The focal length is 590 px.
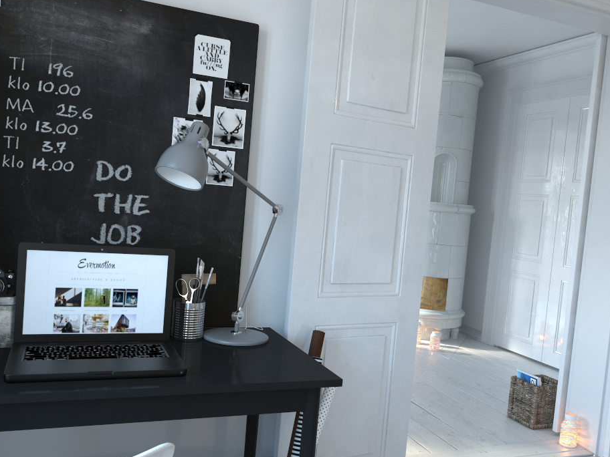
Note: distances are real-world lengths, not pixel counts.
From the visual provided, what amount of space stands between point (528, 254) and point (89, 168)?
434cm

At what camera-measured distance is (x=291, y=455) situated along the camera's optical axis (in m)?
2.11

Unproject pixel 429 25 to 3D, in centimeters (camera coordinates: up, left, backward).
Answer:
(86, -52, -250)

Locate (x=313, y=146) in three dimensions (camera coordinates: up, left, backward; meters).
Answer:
(0.31, -0.03, -2.26)

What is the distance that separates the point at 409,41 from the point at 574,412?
7.63 feet

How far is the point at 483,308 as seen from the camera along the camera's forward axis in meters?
5.97

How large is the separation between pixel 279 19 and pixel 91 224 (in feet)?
3.50

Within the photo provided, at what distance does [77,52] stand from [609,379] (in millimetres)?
3028

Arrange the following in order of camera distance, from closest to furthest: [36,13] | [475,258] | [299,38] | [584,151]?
[36,13], [299,38], [584,151], [475,258]

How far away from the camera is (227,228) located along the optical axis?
227 cm

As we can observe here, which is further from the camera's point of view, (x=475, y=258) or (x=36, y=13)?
(x=475, y=258)

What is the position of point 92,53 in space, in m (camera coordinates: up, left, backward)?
(0.60, 0.73, -2.05)

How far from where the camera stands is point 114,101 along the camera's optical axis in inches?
82.1

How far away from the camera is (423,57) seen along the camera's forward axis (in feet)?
8.20

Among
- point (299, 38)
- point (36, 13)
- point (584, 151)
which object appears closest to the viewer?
point (36, 13)

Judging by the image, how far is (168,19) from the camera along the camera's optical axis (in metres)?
2.14

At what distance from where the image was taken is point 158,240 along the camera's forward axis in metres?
2.18

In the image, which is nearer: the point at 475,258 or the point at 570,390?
the point at 570,390

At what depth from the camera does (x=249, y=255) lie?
7.79 ft

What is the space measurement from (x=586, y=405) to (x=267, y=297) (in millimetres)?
2061

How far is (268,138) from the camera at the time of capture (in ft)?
7.76

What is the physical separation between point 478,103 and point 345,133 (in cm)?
437

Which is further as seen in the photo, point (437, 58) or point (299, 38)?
point (437, 58)
